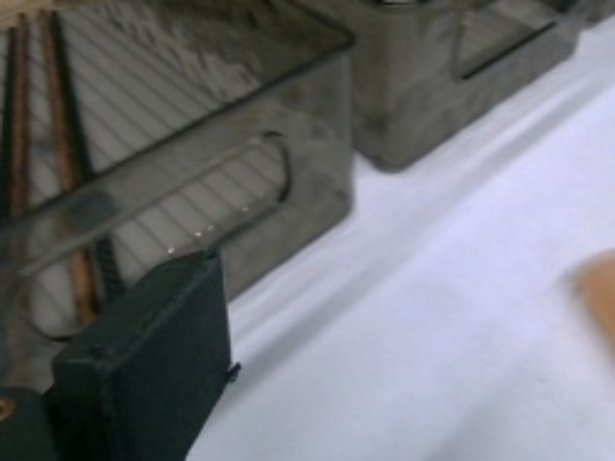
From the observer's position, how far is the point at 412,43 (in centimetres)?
18.7

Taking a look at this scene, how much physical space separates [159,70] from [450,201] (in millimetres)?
171

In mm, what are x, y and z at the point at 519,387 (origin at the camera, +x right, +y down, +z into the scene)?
(69, 51, 165)

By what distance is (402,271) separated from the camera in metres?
0.200

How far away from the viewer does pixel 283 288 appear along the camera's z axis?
200 millimetres

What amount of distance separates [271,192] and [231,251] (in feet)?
0.188

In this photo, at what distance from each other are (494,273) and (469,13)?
0.099 metres

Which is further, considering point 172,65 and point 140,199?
point 172,65

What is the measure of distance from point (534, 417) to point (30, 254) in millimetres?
146

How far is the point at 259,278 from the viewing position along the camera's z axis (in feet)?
0.658

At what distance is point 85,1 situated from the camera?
1.141 feet

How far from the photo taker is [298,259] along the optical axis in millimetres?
208

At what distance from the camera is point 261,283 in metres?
0.202

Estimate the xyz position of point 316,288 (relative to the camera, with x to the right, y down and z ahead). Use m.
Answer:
(0.004, 0.021, 0.199)

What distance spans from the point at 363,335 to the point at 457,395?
0.037 m

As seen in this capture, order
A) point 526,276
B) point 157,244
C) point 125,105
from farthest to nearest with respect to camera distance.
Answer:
point 125,105 > point 157,244 > point 526,276

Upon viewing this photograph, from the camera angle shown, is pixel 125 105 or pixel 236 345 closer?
pixel 236 345

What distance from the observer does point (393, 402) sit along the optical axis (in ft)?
0.548

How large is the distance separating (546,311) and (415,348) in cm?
5.0

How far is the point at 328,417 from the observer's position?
0.166 meters

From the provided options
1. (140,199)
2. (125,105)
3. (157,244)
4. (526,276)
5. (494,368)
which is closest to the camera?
(140,199)

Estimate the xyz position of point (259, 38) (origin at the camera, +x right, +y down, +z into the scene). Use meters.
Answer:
(-0.018, -0.074, 0.213)
